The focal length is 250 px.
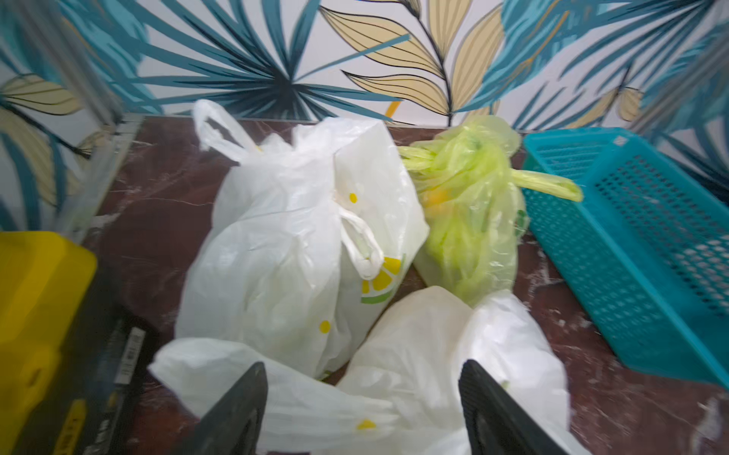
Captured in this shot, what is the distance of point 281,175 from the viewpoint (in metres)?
0.235

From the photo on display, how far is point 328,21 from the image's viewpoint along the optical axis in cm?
40.7

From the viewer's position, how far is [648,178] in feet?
1.446

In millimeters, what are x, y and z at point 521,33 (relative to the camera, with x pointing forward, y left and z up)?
(471, -292, 335)

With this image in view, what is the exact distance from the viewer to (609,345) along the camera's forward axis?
0.340 m

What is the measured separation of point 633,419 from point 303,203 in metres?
0.445

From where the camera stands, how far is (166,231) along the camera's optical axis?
1.094 feet

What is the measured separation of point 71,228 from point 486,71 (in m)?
0.719

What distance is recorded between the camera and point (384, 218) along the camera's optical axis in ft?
0.940

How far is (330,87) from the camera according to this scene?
488 millimetres

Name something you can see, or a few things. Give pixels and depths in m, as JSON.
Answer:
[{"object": "knot", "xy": [445, 165], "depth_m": 0.315}]

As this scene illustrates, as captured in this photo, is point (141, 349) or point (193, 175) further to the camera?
point (193, 175)

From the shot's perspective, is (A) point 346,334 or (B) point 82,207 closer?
(A) point 346,334

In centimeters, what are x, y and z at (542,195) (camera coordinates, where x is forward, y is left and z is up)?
(38.5, -27.0, 4.3)

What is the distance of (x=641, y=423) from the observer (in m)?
0.299

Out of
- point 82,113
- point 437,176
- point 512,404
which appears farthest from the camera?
point 82,113

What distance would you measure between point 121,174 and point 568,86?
0.870m

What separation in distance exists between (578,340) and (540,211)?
175 millimetres
